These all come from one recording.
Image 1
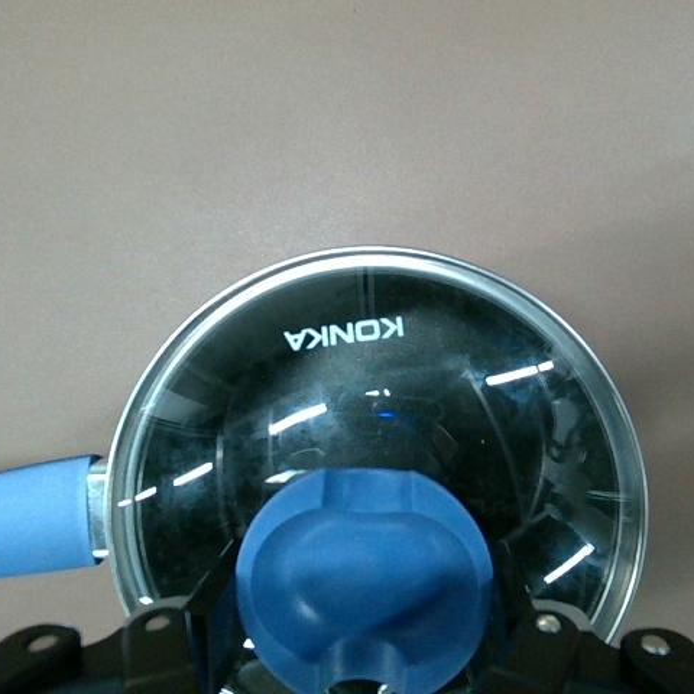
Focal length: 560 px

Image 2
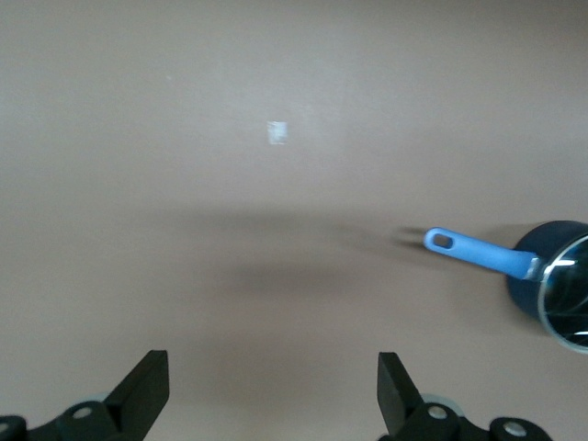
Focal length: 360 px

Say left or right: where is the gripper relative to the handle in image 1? Right
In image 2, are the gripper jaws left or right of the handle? Left
